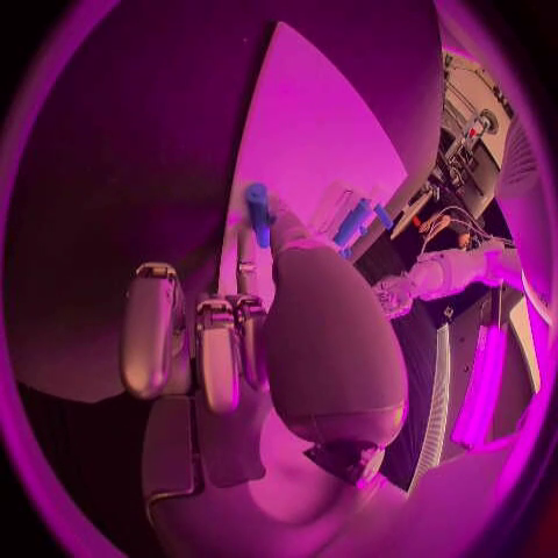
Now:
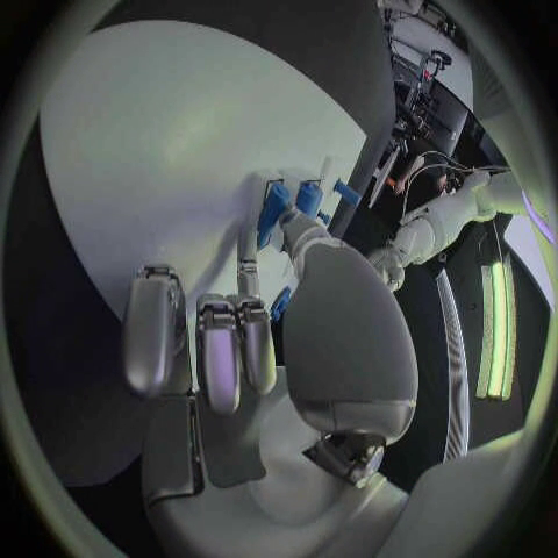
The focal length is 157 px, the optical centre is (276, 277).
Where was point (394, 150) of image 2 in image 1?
[427, 193]
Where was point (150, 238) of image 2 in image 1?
[272, 188]
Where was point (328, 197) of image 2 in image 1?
[369, 214]
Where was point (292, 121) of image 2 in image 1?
[366, 153]
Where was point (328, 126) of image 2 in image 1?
[384, 162]
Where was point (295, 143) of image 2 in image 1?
[363, 168]
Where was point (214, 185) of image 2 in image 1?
[316, 175]
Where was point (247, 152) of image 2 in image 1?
[338, 163]
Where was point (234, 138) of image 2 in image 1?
[337, 152]
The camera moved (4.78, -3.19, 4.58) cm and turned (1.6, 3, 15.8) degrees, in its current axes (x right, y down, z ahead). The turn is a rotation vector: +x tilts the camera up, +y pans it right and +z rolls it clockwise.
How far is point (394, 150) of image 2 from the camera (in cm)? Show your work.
Same point in image 1: (427, 193)
Lens distortion: too large to triangulate
Estimated depth ~ 111.3 cm
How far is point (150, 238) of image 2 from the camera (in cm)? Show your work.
Same point in image 1: (272, 188)
Lens distortion: too large to triangulate
Estimated depth ~ 7.1 cm
